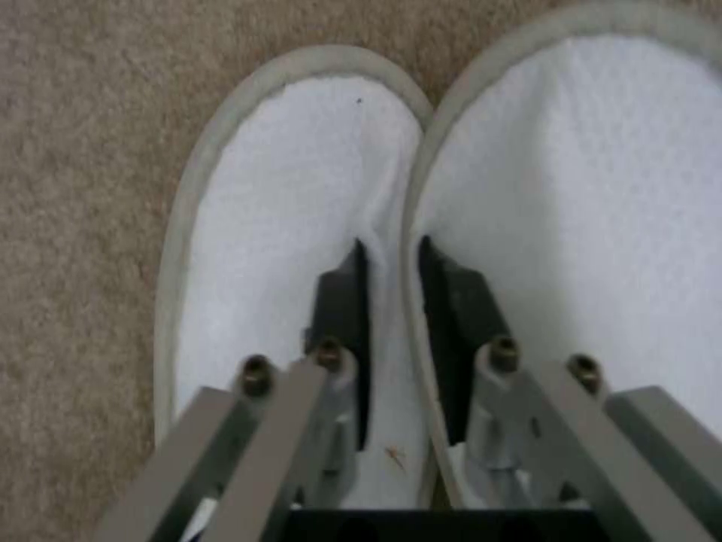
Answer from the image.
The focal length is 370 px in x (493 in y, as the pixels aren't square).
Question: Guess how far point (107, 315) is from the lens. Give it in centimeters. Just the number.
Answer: 14.9

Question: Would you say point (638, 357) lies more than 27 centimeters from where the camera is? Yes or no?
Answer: no

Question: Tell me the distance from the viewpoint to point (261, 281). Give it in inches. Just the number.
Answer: 5.2

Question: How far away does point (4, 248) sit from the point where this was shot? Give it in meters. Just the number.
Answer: 0.145

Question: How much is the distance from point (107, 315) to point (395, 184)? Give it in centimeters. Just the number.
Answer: 12.3

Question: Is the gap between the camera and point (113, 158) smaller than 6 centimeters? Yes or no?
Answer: no

